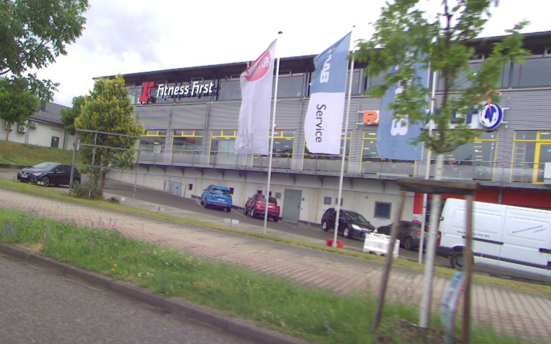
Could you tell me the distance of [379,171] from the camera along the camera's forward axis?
25.4m

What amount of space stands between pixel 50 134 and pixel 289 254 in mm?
51352

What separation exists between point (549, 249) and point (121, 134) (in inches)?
672

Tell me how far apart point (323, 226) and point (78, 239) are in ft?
64.7

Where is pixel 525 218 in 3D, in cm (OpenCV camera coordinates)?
(824, 152, 1437)

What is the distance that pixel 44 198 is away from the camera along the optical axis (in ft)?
53.0

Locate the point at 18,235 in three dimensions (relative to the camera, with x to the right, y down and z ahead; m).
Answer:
(-4.85, 1.15, 7.11)

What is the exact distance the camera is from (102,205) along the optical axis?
15468mm

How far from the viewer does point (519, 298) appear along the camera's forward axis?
828 cm

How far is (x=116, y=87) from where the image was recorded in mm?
18728

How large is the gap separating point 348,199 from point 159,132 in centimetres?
1813

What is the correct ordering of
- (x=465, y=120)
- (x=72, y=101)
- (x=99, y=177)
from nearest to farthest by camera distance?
(x=465, y=120) < (x=99, y=177) < (x=72, y=101)

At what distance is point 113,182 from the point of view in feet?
117

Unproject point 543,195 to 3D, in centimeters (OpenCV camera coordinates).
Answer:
(1411, 128, 2311)

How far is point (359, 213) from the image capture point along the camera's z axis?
27238 mm

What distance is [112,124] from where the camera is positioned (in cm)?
1848

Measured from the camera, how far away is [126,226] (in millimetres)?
11064

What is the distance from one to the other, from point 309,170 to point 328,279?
22.1 meters

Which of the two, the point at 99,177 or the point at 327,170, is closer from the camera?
the point at 99,177

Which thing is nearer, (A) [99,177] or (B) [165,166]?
(A) [99,177]

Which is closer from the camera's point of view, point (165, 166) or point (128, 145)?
point (128, 145)

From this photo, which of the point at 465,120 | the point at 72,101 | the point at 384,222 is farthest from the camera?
the point at 72,101

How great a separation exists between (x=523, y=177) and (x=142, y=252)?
21.5 m
